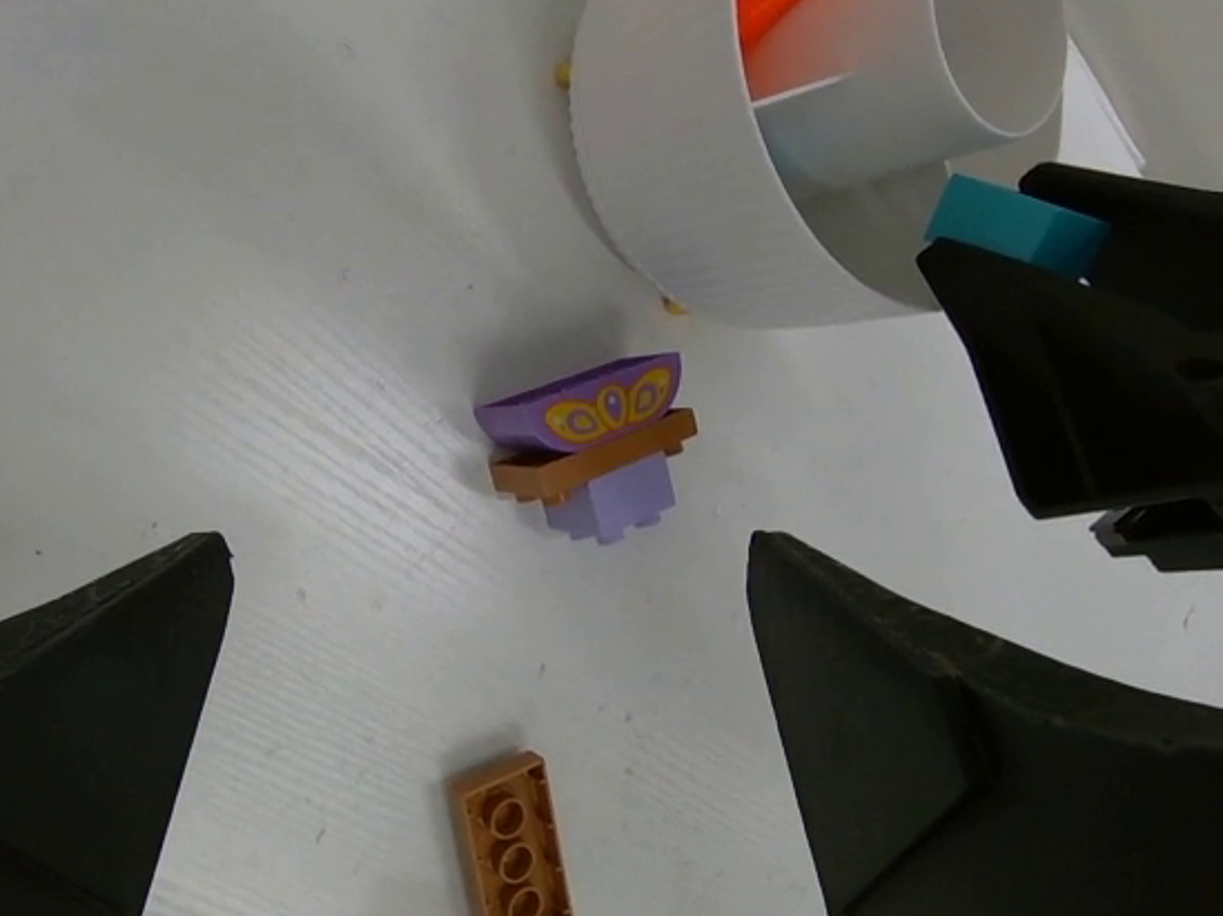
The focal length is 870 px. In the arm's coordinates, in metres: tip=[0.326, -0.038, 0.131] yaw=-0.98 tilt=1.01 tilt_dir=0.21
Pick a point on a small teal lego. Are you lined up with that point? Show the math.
Small teal lego: pixel (983, 215)
Spot straight below the gripper: (284, 519)
Error right in the picture: about 0.160 m
Error up in the picture: about 0.082 m
Picture right, in the arm's axes = (cos(yaw), sin(yaw)) = (cos(-0.98), sin(-0.98)) = (0.557, -0.830)
Picture up, in the arm's axes = (-sin(yaw), cos(yaw)) = (0.830, 0.557)
Move = error right * picture right + error up * picture up = 0.160 * (0.557, -0.830) + 0.082 * (0.830, 0.557) = (0.157, -0.087) m
New position = tip + move = (0.326, -0.038) + (0.157, -0.087) = (0.483, -0.125) m
Distance to move = sqrt(0.157^2 + (-0.087)^2) = 0.179 m
Lined up (within 0.02 m)? 0.179 >= 0.02, so no
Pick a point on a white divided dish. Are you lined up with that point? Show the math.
White divided dish: pixel (696, 208)
Spot straight below the gripper: (284, 519)
Error right in the picture: about 0.096 m
Error up in the picture: about 0.085 m
Picture right, in the arm's axes = (cos(yaw), sin(yaw)) = (cos(-0.98), sin(-0.98)) = (0.557, -0.830)
Picture up, in the arm's axes = (-sin(yaw), cos(yaw)) = (0.830, 0.557)
Move = error right * picture right + error up * picture up = 0.096 * (0.557, -0.830) + 0.085 * (0.830, 0.557) = (0.124, -0.032) m
New position = tip + move = (0.326, -0.038) + (0.124, -0.032) = (0.450, -0.070) m
Distance to move = sqrt(0.124^2 + (-0.032)^2) = 0.128 m
Lined up (within 0.02 m)? 0.128 >= 0.02, so no
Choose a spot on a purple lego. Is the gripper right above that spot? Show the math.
Purple lego: pixel (566, 415)
Spot straight below the gripper: (284, 519)
Error right in the picture: about 0.078 m
Error up in the picture: about 0.030 m
Picture right, in the arm's axes = (cos(yaw), sin(yaw)) = (cos(-0.98), sin(-0.98)) = (0.557, -0.830)
Picture up, in the arm's axes = (-sin(yaw), cos(yaw)) = (0.830, 0.557)
Move = error right * picture right + error up * picture up = 0.078 * (0.557, -0.830) + 0.030 * (0.830, 0.557) = (0.068, -0.048) m
New position = tip + move = (0.326, -0.038) + (0.068, -0.048) = (0.394, -0.086) m
Distance to move = sqrt(0.068^2 + (-0.048)^2) = 0.083 m
Lined up (within 0.02 m)? 0.083 >= 0.02, so no
